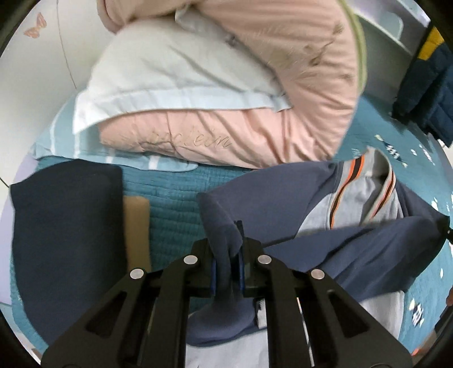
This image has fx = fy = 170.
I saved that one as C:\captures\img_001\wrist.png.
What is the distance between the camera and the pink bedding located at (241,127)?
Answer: Approx. 23.6 cm.
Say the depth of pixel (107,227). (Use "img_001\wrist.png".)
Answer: Approx. 14.3 cm.
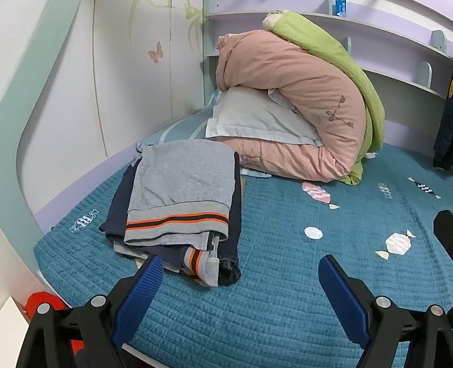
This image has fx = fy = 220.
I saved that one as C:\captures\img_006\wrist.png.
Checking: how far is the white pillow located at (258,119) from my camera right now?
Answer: Approx. 61.2 cm.
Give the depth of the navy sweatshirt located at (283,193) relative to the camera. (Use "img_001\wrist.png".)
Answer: Approx. 15.7 cm.
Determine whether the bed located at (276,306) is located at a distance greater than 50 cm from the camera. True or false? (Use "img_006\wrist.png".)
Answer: False.
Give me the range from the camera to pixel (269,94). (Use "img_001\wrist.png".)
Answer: Approx. 22.9 cm.
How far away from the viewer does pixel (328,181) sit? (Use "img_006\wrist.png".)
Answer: Approx. 58.3 cm.
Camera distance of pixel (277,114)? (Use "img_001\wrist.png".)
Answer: Approx. 23.4 cm.
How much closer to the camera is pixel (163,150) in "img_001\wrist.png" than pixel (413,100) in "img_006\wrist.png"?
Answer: 49.3 cm.
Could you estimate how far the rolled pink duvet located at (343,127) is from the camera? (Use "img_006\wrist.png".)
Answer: Approx. 52.0 cm.
